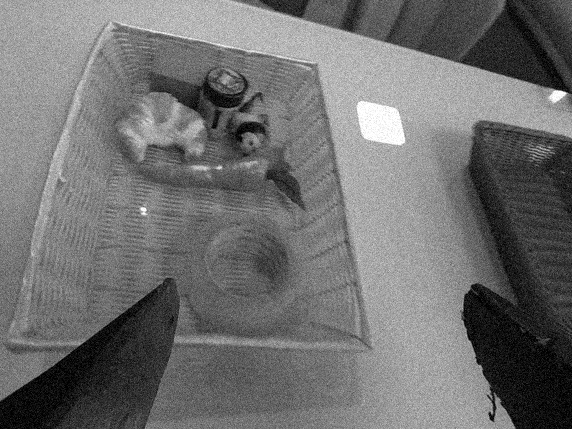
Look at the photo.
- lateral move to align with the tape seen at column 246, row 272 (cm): left 5
